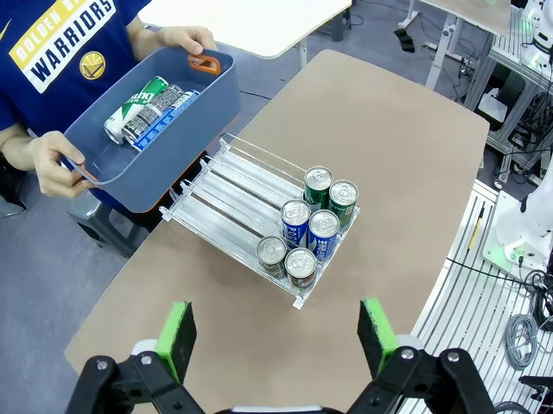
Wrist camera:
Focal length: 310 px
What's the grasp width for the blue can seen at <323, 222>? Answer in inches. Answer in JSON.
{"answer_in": 1.8}
